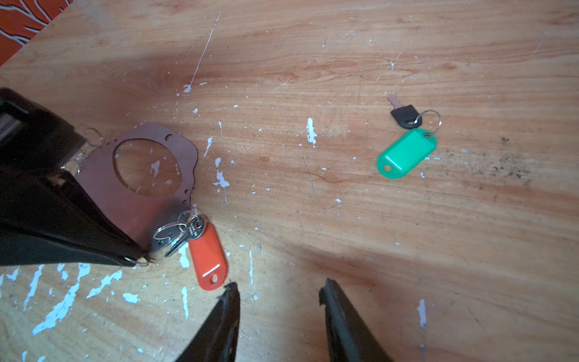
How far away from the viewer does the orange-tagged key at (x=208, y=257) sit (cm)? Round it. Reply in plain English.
The orange-tagged key at (x=208, y=257) is at a depth of 15 cm.
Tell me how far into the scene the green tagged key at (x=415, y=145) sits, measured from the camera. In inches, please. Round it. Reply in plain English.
The green tagged key at (x=415, y=145) appears at a camera distance of 6 in.
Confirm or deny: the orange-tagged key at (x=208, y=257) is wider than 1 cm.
yes
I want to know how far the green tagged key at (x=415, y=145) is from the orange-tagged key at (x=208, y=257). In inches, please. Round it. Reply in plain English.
The green tagged key at (x=415, y=145) and the orange-tagged key at (x=208, y=257) are 7 in apart.
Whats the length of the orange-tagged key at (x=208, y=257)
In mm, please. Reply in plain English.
Measured along its longest side, the orange-tagged key at (x=208, y=257) is about 39 mm.
